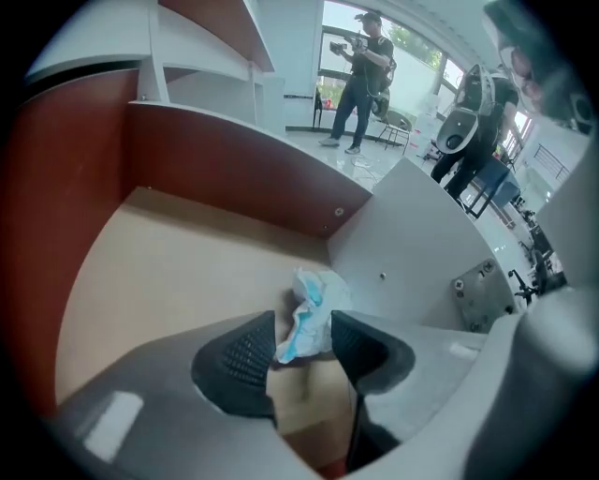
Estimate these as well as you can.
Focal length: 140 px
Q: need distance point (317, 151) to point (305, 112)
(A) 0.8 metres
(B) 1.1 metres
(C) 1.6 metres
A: (B) 1.1 metres
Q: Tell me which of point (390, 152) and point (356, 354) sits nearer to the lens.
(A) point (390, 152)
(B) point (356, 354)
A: (B) point (356, 354)
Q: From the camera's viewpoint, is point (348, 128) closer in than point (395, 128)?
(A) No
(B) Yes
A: (A) No
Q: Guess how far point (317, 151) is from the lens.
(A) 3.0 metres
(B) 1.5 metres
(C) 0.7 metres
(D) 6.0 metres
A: (B) 1.5 metres
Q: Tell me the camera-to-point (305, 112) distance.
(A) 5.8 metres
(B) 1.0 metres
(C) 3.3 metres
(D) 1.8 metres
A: (D) 1.8 metres
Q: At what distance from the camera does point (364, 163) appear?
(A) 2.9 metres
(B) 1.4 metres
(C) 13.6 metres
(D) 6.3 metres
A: (B) 1.4 metres
